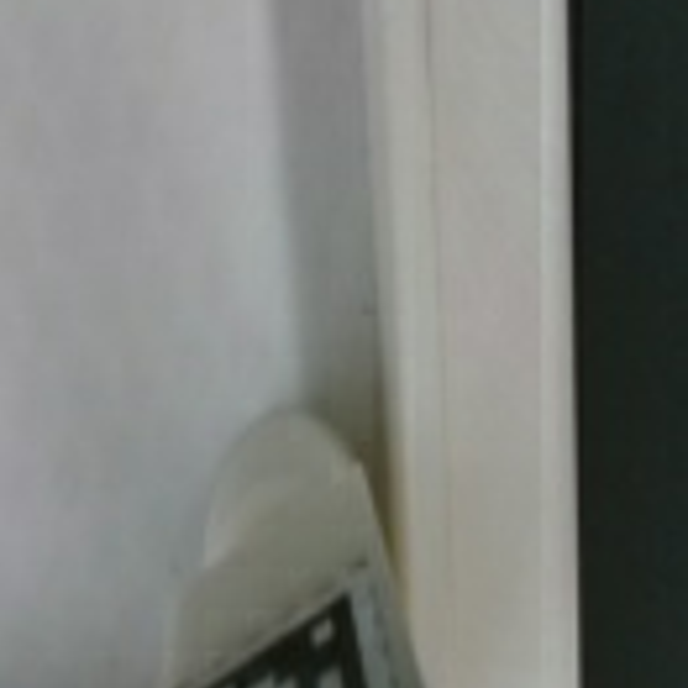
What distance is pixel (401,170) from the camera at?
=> 12.6cm
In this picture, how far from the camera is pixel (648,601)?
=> 16.9cm
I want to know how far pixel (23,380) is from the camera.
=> 14.8cm
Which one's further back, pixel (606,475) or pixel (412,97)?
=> Pixel (606,475)
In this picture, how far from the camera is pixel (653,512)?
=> 16.7cm
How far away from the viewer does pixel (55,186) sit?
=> 14.6cm
